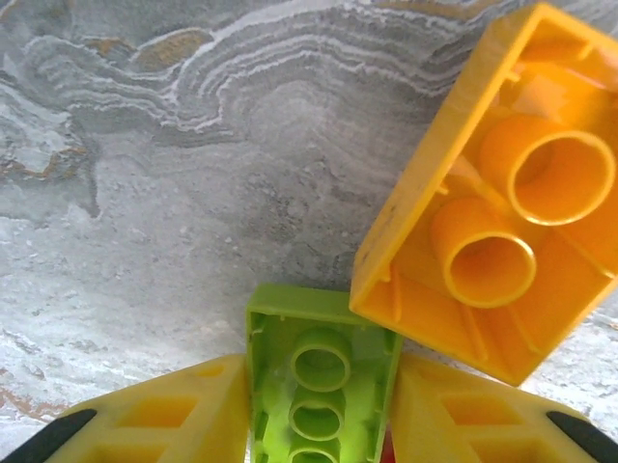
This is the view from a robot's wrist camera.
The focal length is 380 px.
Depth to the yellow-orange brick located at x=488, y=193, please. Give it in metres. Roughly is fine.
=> The camera sees the yellow-orange brick located at x=488, y=193 at a depth of 0.06m.
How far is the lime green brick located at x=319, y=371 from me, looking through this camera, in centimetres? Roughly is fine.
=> From where the picture was taken, the lime green brick located at x=319, y=371 is about 8cm away.
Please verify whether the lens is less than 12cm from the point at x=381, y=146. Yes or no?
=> Yes
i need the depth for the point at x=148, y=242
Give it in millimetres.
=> The point at x=148, y=242 is at a depth of 90mm.
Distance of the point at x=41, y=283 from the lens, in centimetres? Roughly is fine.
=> The point at x=41, y=283 appears at a camera distance of 10cm.
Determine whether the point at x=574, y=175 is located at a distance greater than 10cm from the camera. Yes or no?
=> No
